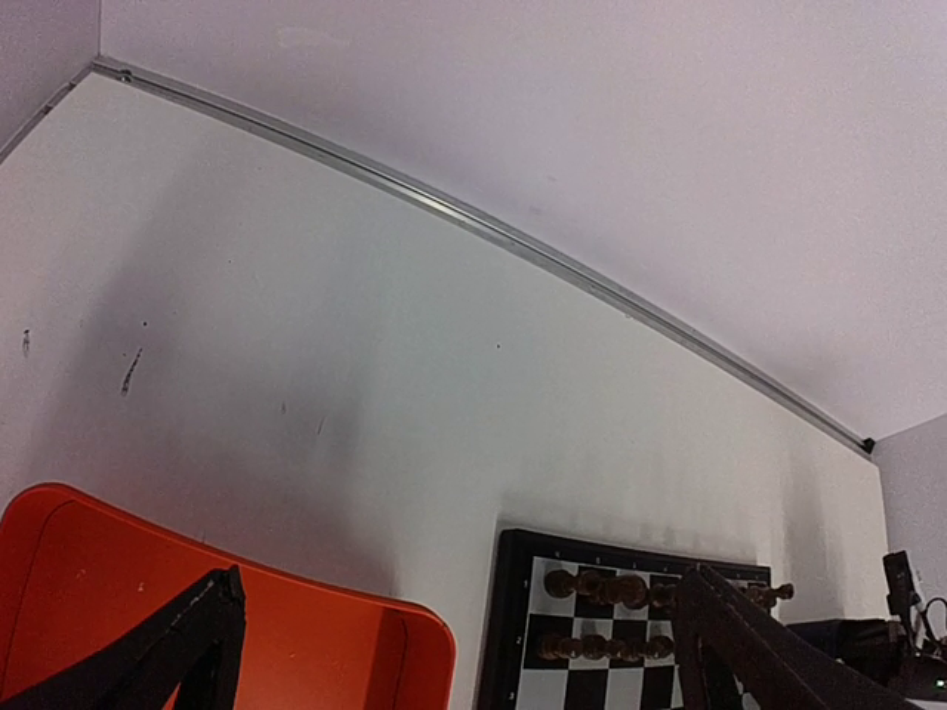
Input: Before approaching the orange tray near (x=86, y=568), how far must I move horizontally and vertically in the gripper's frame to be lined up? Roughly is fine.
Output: 166 mm left and 73 mm down.
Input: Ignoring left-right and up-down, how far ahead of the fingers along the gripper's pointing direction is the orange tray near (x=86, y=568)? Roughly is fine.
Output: 46 mm.
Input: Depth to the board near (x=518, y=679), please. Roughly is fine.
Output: 227 mm.
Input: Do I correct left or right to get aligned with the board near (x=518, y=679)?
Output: Right.
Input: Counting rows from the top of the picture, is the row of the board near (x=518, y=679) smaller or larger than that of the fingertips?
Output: Larger.
